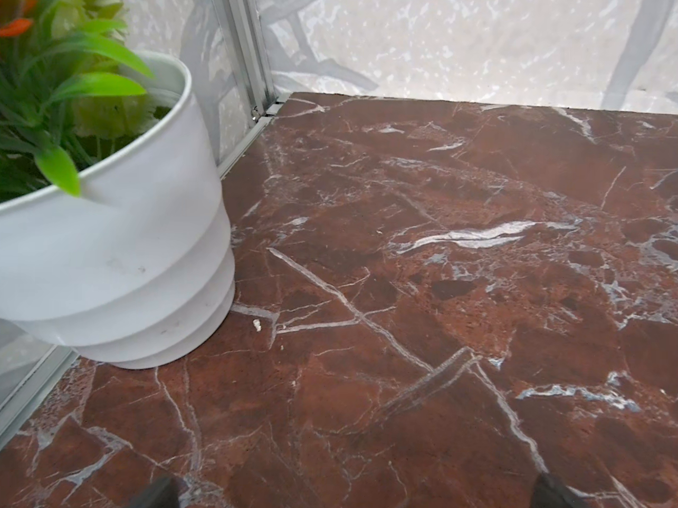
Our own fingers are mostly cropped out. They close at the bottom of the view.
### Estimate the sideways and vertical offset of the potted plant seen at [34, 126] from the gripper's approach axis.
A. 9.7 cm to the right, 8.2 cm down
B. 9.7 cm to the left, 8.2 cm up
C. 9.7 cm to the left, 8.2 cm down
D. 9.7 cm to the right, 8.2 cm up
B.

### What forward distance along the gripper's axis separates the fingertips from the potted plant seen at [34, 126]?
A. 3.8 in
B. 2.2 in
B.

